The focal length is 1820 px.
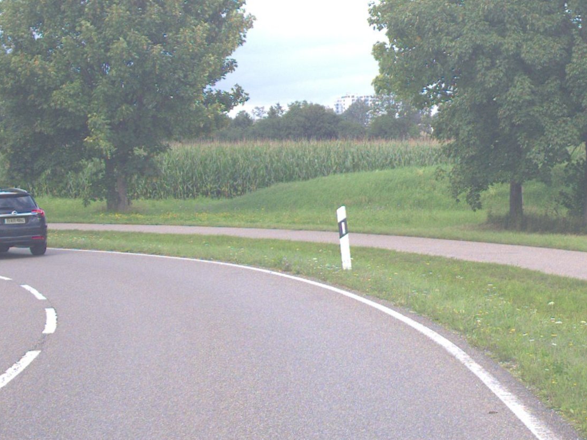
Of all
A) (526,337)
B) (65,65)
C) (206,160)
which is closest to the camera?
(526,337)

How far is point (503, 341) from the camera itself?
15.0 meters

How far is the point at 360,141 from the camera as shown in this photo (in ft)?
255

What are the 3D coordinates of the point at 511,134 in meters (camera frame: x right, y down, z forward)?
(4.93, -1.92, 41.07)

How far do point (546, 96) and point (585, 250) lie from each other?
5453mm

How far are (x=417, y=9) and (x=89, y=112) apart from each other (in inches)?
746

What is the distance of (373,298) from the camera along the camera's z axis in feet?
71.1

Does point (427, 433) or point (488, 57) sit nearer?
point (427, 433)

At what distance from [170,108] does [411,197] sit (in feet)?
26.5

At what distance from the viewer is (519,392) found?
12.5 metres

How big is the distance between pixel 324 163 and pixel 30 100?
57.3 feet

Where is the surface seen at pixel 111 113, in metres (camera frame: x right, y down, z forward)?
(-5.53, -3.23, 55.74)

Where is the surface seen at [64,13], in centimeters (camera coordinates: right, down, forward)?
(-705, -635, 5659)

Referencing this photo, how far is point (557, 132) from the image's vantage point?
38.6 metres

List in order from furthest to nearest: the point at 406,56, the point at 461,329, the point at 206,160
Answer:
1. the point at 206,160
2. the point at 406,56
3. the point at 461,329

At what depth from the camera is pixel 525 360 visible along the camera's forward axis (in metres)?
14.3

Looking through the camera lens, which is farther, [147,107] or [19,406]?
[147,107]

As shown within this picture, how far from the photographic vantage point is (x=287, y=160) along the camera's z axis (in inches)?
2974

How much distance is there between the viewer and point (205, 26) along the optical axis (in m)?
56.4

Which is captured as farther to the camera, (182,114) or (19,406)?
(182,114)

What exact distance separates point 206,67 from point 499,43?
19885 millimetres

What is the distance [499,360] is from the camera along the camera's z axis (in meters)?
14.4

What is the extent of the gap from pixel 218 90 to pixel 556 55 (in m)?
20.4
